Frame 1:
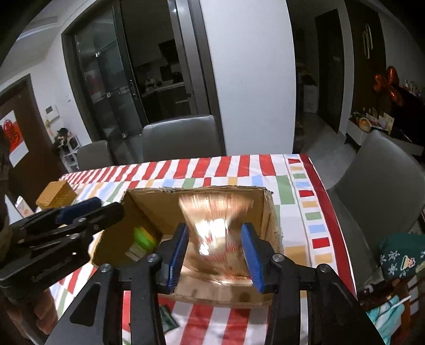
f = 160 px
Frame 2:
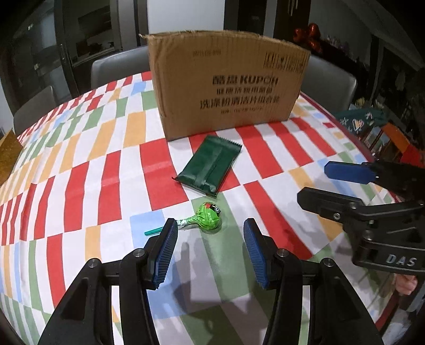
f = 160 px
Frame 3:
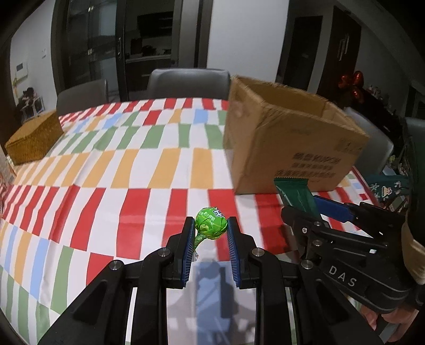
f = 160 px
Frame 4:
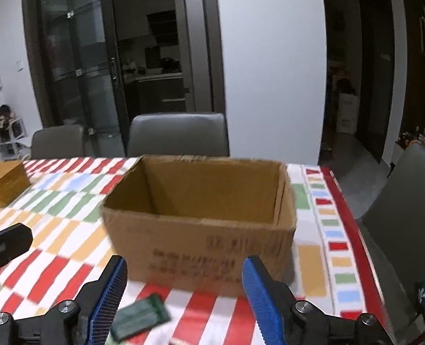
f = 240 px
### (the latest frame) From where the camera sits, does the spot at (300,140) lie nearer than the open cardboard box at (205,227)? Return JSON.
{"result": false}

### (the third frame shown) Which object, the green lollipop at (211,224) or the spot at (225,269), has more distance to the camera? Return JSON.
{"result": "spot at (225,269)"}

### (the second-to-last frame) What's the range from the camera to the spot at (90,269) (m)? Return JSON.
{"result_m": 0.15}

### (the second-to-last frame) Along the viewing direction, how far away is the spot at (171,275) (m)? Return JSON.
{"result_m": 0.07}

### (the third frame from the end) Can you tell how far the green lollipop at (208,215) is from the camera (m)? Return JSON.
{"result_m": 0.14}

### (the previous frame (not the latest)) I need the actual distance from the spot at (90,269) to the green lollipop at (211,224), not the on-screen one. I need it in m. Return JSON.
{"result_m": 0.18}

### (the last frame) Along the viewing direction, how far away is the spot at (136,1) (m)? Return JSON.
{"result_m": 2.82}

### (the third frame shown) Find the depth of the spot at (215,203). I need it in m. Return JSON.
{"result_m": 0.24}

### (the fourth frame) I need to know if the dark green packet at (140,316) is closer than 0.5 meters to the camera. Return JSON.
{"result": true}

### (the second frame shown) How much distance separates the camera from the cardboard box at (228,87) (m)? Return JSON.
{"result_m": 0.19}

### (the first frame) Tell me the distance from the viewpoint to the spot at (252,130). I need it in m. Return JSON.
{"result_m": 1.24}

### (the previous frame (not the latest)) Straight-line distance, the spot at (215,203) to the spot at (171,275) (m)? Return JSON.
{"result_m": 0.18}

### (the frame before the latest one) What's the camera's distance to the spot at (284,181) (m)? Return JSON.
{"result_m": 0.16}

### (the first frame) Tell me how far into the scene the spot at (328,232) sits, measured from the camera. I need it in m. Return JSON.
{"result_m": 0.28}

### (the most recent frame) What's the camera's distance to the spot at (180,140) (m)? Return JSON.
{"result_m": 0.83}

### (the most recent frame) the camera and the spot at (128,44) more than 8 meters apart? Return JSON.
{"result": false}

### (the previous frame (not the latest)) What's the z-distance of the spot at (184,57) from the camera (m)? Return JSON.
{"result_m": 1.12}

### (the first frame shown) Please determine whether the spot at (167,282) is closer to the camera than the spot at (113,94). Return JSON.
{"result": true}

